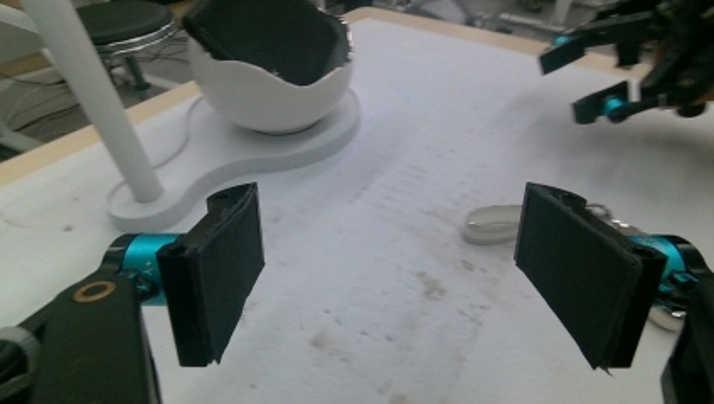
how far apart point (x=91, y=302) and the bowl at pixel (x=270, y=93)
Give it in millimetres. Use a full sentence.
Point (x=91, y=302) and the bowl at pixel (x=270, y=93) sit about 232 mm from each other.
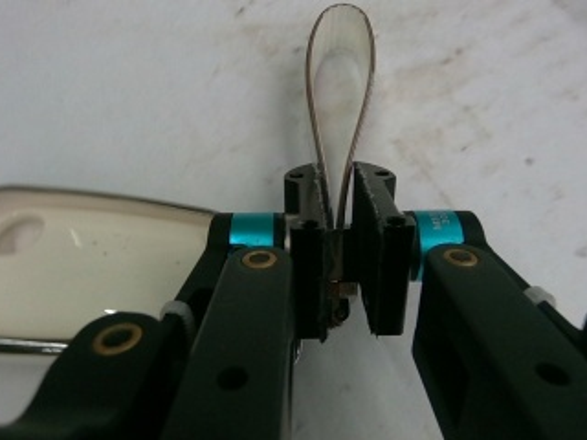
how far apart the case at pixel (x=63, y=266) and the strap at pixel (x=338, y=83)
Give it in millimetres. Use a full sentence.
The case at pixel (x=63, y=266) and the strap at pixel (x=338, y=83) sit about 99 mm from each other.
